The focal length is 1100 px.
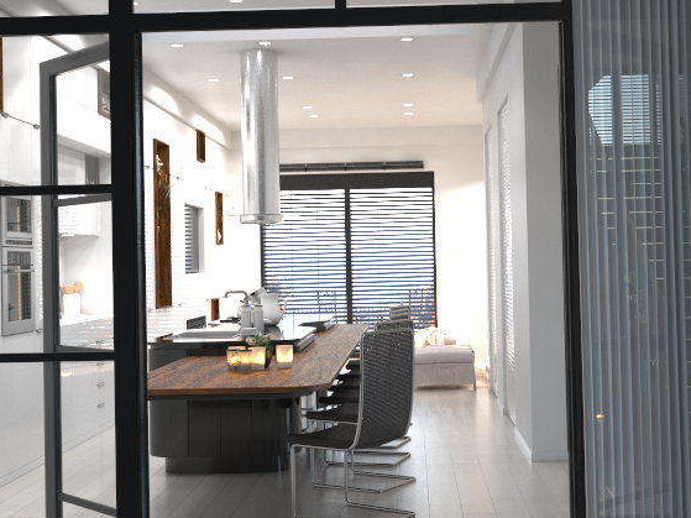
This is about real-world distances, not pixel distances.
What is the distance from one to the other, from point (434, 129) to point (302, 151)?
1951 mm

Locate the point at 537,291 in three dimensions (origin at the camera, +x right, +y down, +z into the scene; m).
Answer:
(1.31, 0.22, 7.45)

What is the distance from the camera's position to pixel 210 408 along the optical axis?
7.16m

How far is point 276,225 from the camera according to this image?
53.0 ft

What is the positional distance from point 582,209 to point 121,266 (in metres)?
1.40

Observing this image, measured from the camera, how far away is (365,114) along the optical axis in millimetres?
14458

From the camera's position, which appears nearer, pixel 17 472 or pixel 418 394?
pixel 17 472

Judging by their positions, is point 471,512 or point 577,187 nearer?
point 577,187

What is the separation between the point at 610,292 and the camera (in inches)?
120

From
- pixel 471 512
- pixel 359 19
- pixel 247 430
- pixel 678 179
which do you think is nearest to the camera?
pixel 678 179

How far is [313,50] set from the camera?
33.1ft

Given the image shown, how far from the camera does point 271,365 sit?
20.9 ft

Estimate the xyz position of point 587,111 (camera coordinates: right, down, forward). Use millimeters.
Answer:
(684, -416, 3067)

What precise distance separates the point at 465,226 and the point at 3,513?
12778mm

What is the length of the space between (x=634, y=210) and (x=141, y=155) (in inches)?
58.5

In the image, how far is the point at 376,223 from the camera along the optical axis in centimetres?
1608

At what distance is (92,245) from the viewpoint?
340 centimetres

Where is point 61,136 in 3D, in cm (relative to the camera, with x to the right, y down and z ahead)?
(-88, -38, 341)

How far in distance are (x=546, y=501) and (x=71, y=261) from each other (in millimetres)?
3689

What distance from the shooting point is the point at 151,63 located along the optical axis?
10.6 metres

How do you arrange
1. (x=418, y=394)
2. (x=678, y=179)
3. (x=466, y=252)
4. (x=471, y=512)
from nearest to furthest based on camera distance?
1. (x=678, y=179)
2. (x=471, y=512)
3. (x=418, y=394)
4. (x=466, y=252)

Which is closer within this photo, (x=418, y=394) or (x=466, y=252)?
(x=418, y=394)

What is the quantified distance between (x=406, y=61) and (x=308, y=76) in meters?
1.24
